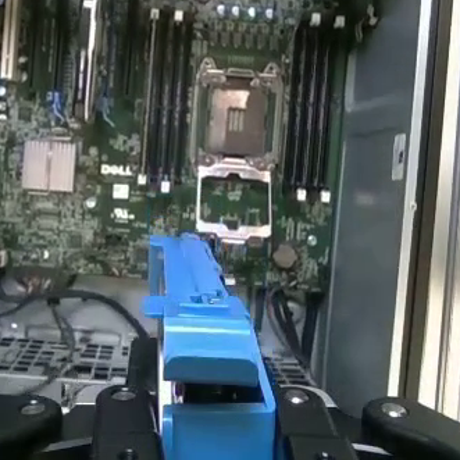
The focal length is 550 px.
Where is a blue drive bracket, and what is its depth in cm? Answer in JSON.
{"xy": [216, 441], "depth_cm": 9.9}
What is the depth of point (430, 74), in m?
0.327
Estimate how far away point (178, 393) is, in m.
0.106
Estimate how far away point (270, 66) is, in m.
0.469
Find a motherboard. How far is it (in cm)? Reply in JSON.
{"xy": [164, 84], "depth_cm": 46.7}
